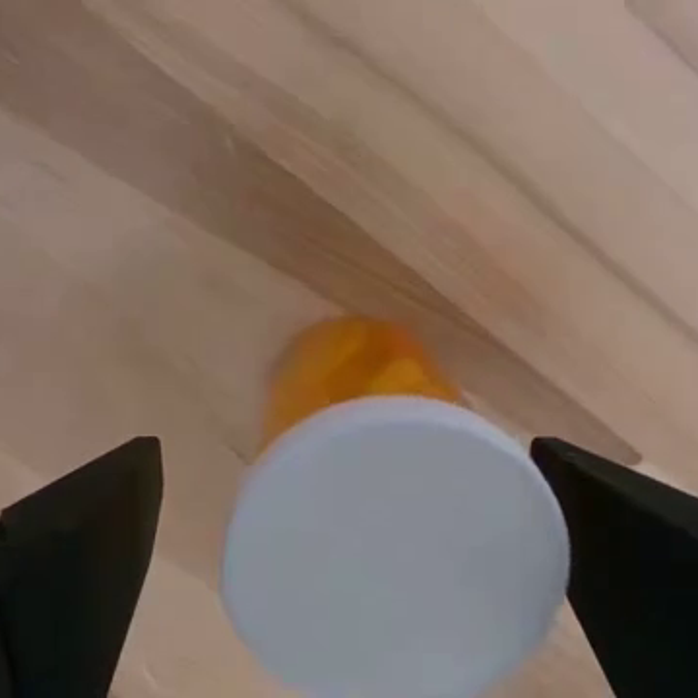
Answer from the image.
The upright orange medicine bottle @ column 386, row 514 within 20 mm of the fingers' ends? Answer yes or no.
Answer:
No
